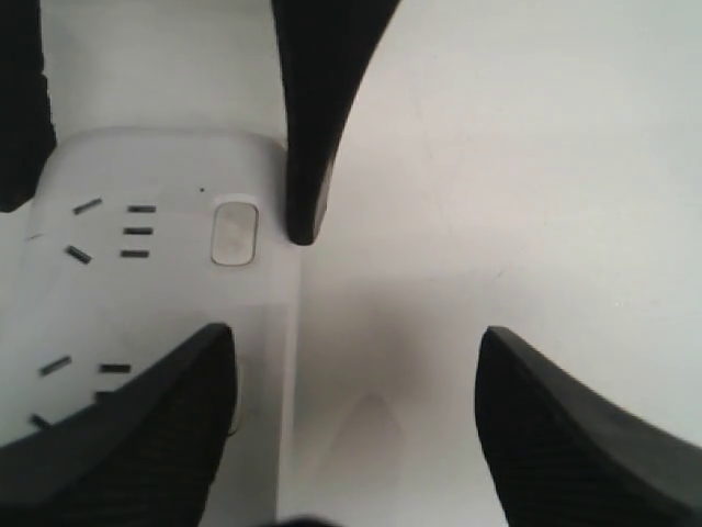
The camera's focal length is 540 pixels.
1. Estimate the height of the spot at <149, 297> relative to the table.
25 millimeters
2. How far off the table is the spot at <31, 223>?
24 millimeters
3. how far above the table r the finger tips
40 millimeters
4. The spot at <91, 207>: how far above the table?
25 millimeters
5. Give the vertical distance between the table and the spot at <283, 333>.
23 millimeters
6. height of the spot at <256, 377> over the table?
25 millimeters
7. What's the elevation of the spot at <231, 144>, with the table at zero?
25 millimeters
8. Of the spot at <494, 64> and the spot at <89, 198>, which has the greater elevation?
the spot at <89, 198>
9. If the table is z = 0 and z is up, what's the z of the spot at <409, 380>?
0 millimeters
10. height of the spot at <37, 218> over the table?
24 millimeters
